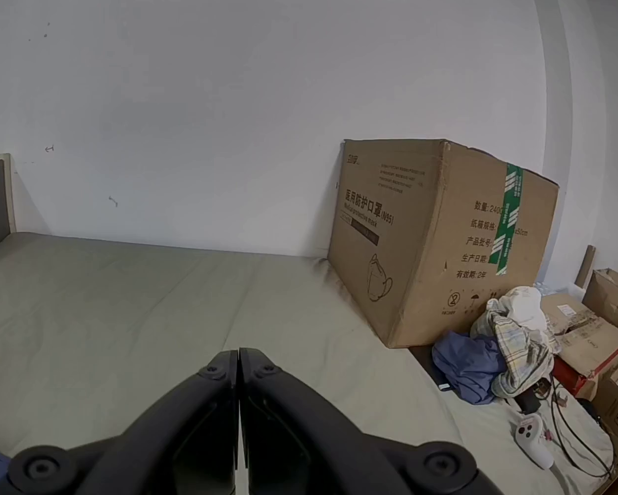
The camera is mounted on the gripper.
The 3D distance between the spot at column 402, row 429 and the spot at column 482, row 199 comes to 511 mm.
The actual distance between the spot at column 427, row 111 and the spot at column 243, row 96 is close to 814 mm.
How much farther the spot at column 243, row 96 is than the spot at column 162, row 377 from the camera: 511 mm.
